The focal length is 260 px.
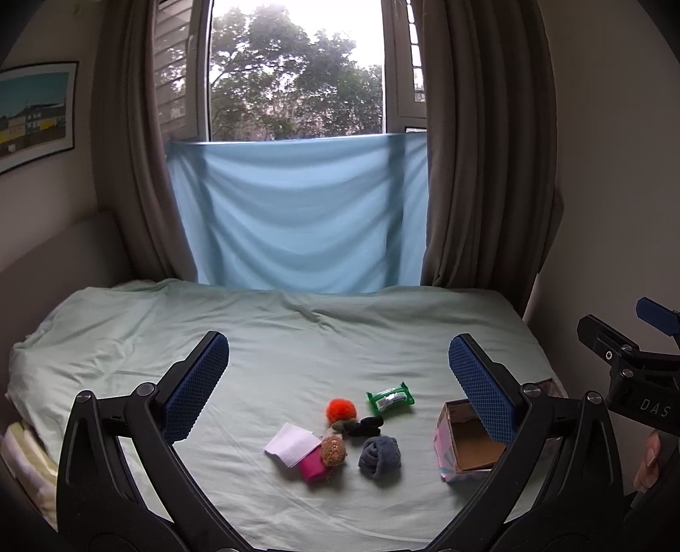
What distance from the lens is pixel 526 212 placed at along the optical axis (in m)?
0.815

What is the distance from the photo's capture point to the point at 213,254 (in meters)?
1.178

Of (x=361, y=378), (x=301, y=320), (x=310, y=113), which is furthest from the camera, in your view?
(x=310, y=113)

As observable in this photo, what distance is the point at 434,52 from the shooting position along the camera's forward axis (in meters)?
0.654

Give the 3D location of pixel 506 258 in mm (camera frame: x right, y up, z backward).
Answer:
(692, 30, -920)

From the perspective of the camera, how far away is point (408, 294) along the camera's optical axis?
90.7 centimetres

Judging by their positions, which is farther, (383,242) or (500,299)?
(383,242)

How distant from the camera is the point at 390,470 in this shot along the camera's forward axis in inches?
14.17

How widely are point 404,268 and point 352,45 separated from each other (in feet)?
3.496

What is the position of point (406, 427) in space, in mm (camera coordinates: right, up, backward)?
(149, -356, -482)

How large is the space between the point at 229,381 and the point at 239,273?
26.95 inches

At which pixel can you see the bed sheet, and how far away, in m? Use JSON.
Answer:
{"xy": [298, 340], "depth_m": 0.758}

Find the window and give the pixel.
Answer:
(298, 72)

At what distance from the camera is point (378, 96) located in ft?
3.177

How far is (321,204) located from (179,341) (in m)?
0.743

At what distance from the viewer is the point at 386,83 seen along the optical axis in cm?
91.7

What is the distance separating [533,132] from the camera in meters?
0.694

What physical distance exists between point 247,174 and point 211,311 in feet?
1.906
